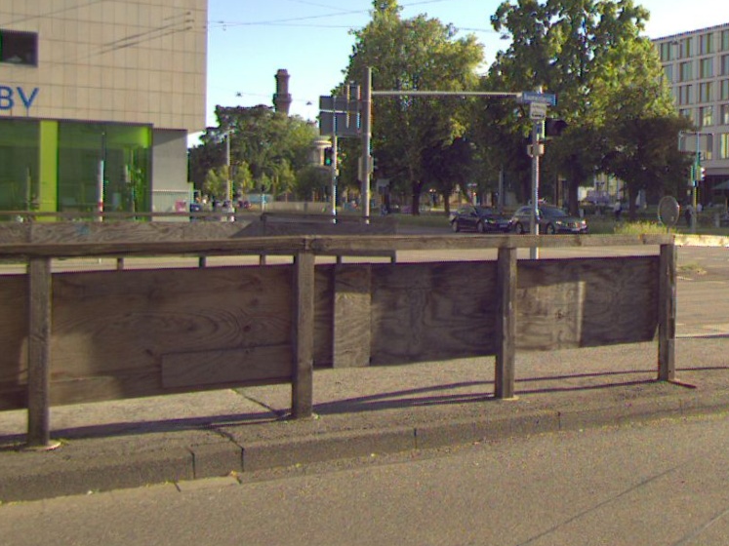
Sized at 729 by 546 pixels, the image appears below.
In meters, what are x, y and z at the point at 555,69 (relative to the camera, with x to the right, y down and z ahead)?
(13.03, -13.32, 63.66)

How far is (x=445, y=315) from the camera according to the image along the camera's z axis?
6.38m

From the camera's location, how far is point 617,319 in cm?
691

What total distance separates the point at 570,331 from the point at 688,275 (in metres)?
11.3

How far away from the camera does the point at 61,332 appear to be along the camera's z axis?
17.9 feet

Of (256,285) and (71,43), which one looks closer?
(256,285)

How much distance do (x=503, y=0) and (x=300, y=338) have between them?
205 ft

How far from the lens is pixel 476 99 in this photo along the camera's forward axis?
67.8 meters

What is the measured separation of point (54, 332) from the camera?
5.47 metres

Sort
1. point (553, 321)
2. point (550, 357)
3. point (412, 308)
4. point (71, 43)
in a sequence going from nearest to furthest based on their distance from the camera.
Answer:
point (412, 308) < point (553, 321) < point (550, 357) < point (71, 43)

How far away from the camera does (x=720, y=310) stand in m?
12.1

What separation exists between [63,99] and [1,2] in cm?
397

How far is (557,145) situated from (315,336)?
61.3 meters

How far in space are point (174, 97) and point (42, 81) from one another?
189 inches

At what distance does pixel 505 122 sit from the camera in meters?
67.6

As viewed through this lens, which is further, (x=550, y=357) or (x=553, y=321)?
(x=550, y=357)

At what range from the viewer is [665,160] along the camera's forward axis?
56920mm

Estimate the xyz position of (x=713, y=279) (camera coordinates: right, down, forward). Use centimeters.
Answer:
(621, 13, 1649)

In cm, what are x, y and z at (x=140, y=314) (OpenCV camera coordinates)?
(-121, 21, 556)

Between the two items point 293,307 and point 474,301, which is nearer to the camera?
point 293,307

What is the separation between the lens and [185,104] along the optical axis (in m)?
39.9

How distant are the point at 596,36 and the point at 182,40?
3460 centimetres

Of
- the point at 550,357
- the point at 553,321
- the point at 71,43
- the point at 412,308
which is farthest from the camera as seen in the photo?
the point at 71,43
